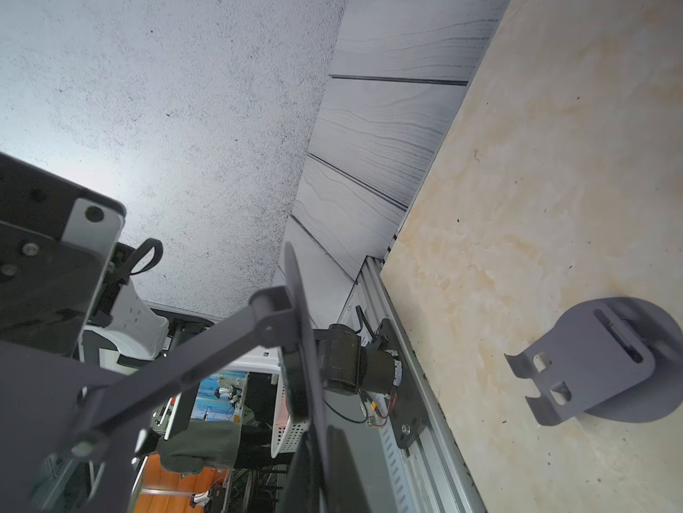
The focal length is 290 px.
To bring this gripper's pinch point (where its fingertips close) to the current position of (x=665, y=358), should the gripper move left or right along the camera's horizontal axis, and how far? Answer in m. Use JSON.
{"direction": "right", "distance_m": 0.202}

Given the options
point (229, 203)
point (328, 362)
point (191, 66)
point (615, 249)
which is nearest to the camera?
point (615, 249)

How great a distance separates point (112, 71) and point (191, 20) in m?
0.158

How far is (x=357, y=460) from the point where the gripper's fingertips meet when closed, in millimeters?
463

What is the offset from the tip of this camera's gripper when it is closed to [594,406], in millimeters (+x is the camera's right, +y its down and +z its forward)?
(183, 43, 116)

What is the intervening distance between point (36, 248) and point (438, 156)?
0.483m

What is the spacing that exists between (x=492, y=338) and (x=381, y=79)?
1.459ft

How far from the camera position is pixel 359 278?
66.0 cm

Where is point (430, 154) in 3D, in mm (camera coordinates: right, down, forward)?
(172, -183, 584)

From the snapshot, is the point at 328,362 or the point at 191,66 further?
the point at 191,66

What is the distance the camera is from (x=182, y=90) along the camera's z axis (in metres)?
0.511

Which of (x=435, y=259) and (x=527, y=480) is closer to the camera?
(x=527, y=480)

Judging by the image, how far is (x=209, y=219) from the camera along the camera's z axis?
619 mm

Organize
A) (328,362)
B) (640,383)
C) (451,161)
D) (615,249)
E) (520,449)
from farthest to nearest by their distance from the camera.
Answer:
1. (451,161)
2. (328,362)
3. (520,449)
4. (615,249)
5. (640,383)

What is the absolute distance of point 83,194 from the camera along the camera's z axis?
5.24 inches

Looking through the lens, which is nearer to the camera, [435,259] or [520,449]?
[520,449]

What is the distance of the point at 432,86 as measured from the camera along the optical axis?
21.13 inches

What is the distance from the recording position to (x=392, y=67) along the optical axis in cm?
52.3

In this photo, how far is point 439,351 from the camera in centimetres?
36.6

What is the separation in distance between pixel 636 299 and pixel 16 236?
0.350 meters

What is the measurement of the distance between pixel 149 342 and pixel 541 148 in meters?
0.533

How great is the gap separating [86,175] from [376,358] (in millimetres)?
632

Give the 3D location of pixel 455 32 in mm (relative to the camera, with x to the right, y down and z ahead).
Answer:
(186, -341, 502)

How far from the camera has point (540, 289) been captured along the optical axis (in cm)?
26.8

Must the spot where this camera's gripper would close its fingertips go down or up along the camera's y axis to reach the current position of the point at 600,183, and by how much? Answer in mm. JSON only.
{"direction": "up", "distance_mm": 110}

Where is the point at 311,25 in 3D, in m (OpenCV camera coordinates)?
(-0.051, -0.356, 0.497)

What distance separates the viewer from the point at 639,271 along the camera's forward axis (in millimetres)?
207
